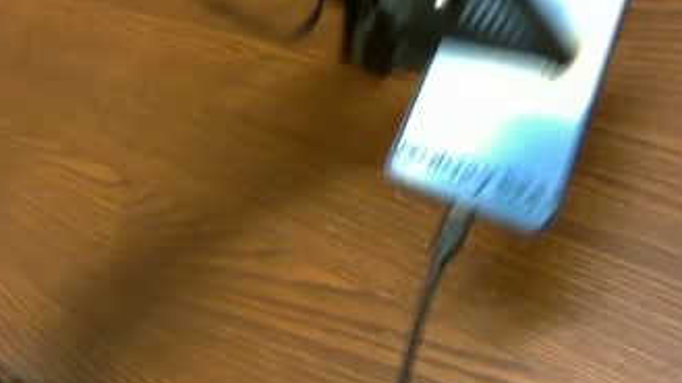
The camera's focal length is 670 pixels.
depth of point (287, 255)
No need to be exact.
=> Approximately 472 mm
depth of point (309, 52)
No need to be exact.
=> Approximately 566 mm
Identify the one closer to the camera: point (622, 116) or point (98, 77).
=> Point (622, 116)
Is point (206, 237) nearer to the camera than point (631, 365), or the other way round?
=> Point (631, 365)
Compute the depth of point (222, 365) in camera coordinates. No need to be exact.
=> Approximately 446 mm
